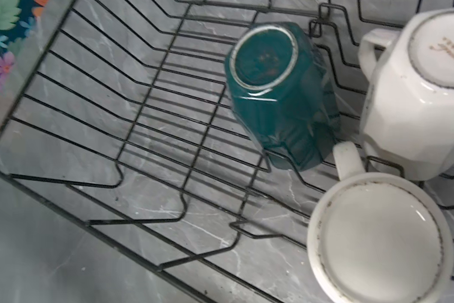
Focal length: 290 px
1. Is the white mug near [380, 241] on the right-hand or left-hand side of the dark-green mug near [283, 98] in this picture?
right
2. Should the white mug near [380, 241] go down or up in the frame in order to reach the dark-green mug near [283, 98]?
up
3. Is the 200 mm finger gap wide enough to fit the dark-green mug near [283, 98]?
yes
